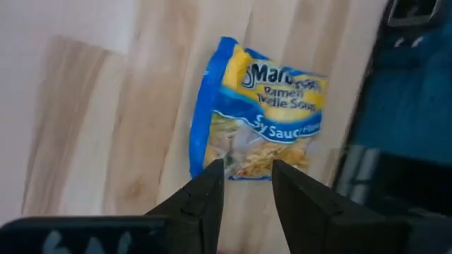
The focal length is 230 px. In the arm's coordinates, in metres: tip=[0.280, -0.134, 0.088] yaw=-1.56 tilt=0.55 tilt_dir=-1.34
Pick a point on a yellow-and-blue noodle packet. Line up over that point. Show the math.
Yellow-and-blue noodle packet: at (258, 115)
Where the gripper would land: (190, 135)
Offset right in the picture ~ 0.054 m
Offset up in the picture ~ 0.011 m
Picture right, in the arm's axes = (cos(yaw), sin(yaw)) = (cos(-1.56), sin(-1.56)) = (0.011, -1.000)
Picture up, in the arm's axes = (-sin(yaw), cos(yaw)) = (1.000, 0.011)
Move = offset right * picture right + offset up * picture up = 0.054 * (0.011, -1.000) + 0.011 * (1.000, 0.011) = (0.012, -0.054) m
New position = tip + move = (0.280, -0.134) + (0.012, -0.054) = (0.292, -0.188) m
Distance to move = sqrt(0.012**2 + (-0.054)**2) = 0.055 m
Lined up before moving (within 0.02 m)? 0.055 >= 0.02, so no
